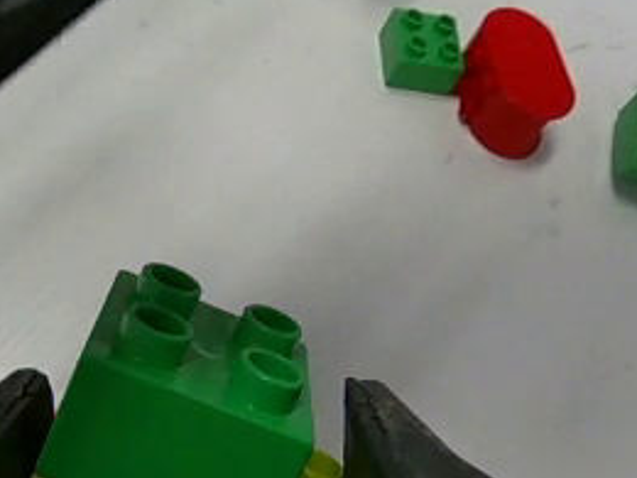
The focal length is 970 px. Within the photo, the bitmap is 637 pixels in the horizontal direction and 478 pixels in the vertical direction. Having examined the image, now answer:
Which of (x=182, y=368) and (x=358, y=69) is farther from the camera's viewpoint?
(x=358, y=69)

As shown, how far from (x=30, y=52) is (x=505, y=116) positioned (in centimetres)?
38.1

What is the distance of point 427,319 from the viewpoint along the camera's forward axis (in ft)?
1.31

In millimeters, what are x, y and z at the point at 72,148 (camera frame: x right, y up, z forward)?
(-100, 37, 384)

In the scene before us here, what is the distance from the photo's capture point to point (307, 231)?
0.40 m

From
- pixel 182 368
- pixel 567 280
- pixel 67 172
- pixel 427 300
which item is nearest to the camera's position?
pixel 182 368

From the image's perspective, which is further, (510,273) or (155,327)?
(510,273)

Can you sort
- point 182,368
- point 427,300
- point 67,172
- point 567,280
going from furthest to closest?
point 567,280 → point 427,300 → point 67,172 → point 182,368

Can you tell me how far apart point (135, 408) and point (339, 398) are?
255mm

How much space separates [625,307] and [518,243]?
0.06 m

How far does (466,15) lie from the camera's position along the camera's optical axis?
49.7 centimetres

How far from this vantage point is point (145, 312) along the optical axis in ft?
0.43

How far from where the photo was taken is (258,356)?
0.13 meters

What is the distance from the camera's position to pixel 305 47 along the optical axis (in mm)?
451

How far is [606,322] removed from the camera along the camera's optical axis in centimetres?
42.8

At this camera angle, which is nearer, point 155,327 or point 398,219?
point 155,327

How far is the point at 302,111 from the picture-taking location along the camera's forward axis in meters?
0.43

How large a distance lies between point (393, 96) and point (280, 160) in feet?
0.24

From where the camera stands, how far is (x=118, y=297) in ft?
0.46

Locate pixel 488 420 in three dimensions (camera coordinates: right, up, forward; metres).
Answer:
(0.067, -0.072, 0.385)

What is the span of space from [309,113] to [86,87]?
0.324 feet

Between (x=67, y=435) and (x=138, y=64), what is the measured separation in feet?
1.04

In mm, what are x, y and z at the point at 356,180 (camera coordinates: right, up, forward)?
(16, 25, 423)
